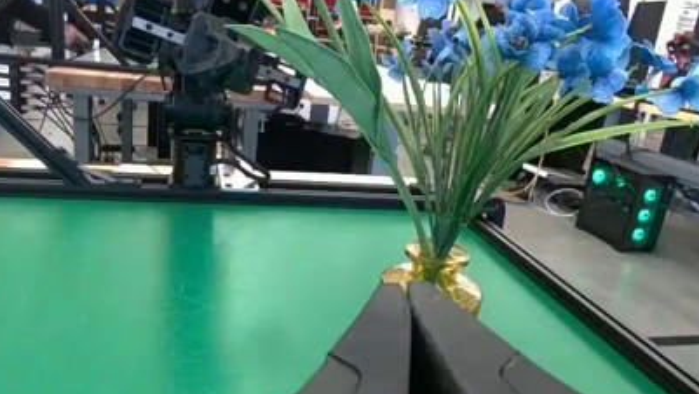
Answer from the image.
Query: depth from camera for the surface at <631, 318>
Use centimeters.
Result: The surface at <631, 318> lies at roughly 242.2 centimeters from the camera.
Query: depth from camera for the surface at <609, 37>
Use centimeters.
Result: The surface at <609, 37> lies at roughly 30.5 centimeters from the camera.
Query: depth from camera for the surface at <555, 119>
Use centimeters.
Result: The surface at <555, 119> lies at roughly 33.2 centimeters from the camera.
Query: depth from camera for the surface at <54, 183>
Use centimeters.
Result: The surface at <54, 183> lies at roughly 68.4 centimeters from the camera.
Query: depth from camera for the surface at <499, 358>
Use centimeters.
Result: The surface at <499, 358> lies at roughly 7.3 centimeters from the camera.
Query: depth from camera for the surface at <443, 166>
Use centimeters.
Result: The surface at <443, 166> lies at roughly 37.4 centimeters from the camera.
